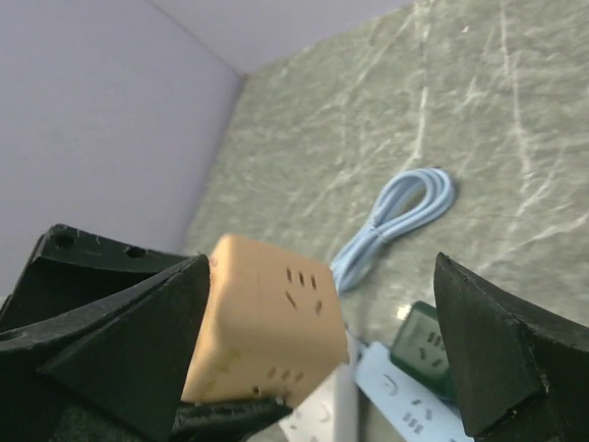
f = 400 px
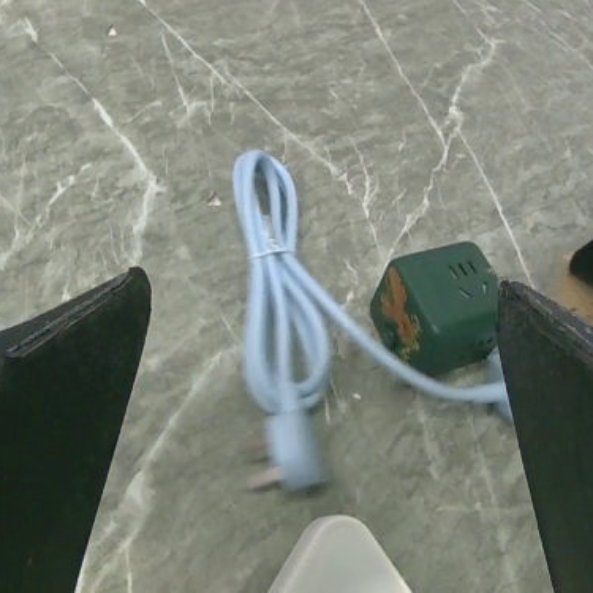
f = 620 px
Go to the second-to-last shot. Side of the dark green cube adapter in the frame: right.
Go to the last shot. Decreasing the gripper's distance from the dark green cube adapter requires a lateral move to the right.
